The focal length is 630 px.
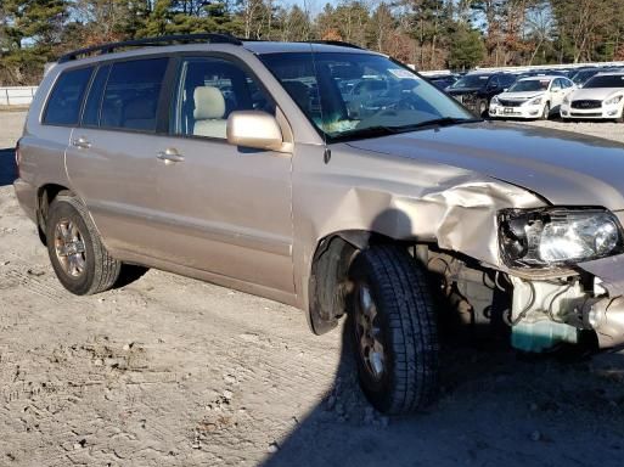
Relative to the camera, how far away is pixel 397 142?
126 inches

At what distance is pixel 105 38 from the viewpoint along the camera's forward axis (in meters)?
49.3

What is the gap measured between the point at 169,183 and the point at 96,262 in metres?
1.26

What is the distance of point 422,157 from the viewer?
2925mm

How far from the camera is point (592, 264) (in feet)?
8.35

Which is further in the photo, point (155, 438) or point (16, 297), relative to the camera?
point (16, 297)

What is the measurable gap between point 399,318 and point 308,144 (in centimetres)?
104

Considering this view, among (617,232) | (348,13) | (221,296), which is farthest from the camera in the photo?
(348,13)

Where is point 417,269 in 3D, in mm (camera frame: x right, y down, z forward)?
(502, 169, 2962)

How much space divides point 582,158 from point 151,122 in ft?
8.67

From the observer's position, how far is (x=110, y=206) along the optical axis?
14.6 feet

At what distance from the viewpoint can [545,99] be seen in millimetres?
20122

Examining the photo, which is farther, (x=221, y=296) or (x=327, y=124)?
(x=221, y=296)

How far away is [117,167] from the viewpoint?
14.1ft

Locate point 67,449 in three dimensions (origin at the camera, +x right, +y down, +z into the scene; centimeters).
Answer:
(-116, 103, 302)

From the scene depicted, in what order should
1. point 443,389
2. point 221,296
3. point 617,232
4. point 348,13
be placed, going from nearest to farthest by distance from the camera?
1. point 617,232
2. point 443,389
3. point 221,296
4. point 348,13

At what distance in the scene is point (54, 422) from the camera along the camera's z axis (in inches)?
128

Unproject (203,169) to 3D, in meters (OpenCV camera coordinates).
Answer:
(-0.64, -0.38, 3.72)

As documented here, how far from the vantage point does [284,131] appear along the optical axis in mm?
3350

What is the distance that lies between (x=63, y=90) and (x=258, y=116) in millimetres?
2594

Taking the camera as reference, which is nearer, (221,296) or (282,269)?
(282,269)

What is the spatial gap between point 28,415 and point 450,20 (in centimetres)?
6643

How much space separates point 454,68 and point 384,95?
6198 cm
